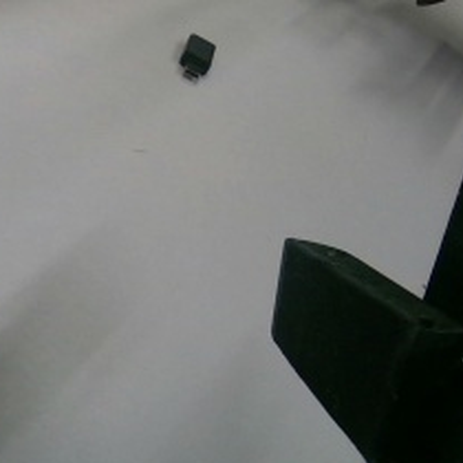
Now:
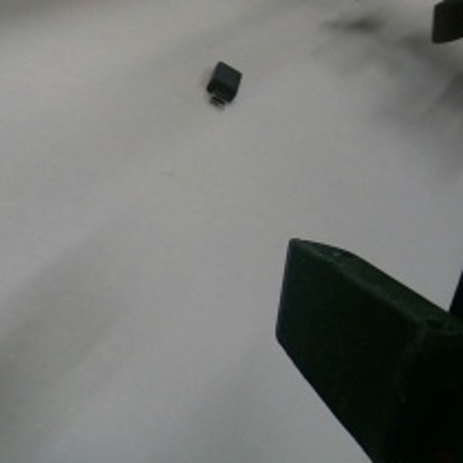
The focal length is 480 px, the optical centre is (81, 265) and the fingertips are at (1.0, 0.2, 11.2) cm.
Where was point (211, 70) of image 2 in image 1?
[184, 42]
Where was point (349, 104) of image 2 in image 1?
[330, 77]
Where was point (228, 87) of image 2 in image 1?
[201, 60]
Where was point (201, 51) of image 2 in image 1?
[174, 23]
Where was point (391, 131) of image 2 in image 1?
[374, 104]
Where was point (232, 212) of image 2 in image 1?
[211, 192]
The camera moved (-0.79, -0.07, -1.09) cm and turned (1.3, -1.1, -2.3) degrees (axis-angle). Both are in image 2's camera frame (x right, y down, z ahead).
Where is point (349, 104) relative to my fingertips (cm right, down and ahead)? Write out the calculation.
Match in image 1: (330, 77)
Lens distortion: small
Corrected for the turn = (330, 77) rotated by (-1.3, 1.1, 2.3) degrees = (347, 98)
Disparity in y = 98 - 104 = -6 px, too small to triangulate
Depth: about 28.0 cm
Right of the camera: about 15.8 cm
Down from the camera: about -9.4 cm
Offset = (right, down, depth) - fingertips = (15.8, -9.4, 28.0) - (1.0, 0.2, 11.2) = (14.8, -9.6, 16.8) cm
Between the fingers? no
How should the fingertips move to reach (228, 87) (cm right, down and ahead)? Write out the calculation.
Match in image 1: (201, 60)
Lens distortion: small
Corrected for the turn = (201, 60) rotated by (-1.3, 1.1, 2.3) degrees = (218, 77)
Disparity in x = 218 - 228 = -10 px
Pixels from centre = 218 - 81 = 137 px
Depth = (focal length * move right - pixels from centre * move ahead) / disparity = (480 * (-0.79) - 137 * (-1.09)) / (-10) = (-379.2 - (-149.33)) / (-10) = -229.87 / (-10) = 23.0 cm
Right of the camera = (x - centre x) * depth / focal length = (228 - 81) * 23.0 / 480 = 7.0 cm
Down from the camera = (y - centre y) * depth / focal length = (87 - 265) * 23.0 / 480 = -8.5 cm
Offset = (right, down, depth) - fingertips = (7.0, -8.5, 23.0) - (1.0, 0.2, 11.2) = (6.0, -8.7, 11.8) cm
Between the fingers? no
